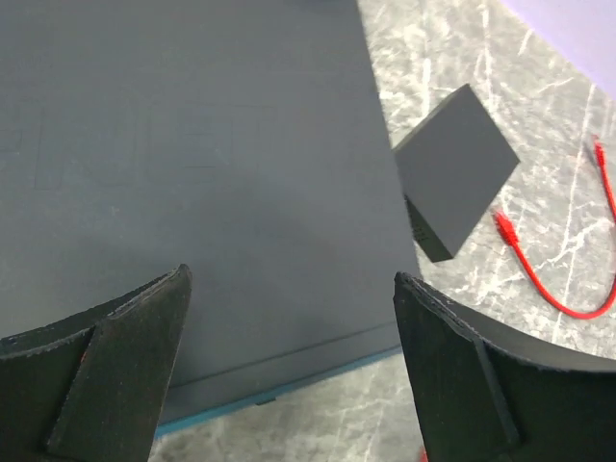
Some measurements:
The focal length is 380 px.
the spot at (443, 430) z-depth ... 0.10 metres.
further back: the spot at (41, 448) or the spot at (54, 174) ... The spot at (54, 174).
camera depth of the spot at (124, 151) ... 0.19 metres.
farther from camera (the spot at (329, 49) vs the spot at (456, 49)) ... The spot at (456, 49).
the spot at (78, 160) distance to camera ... 0.18 metres.
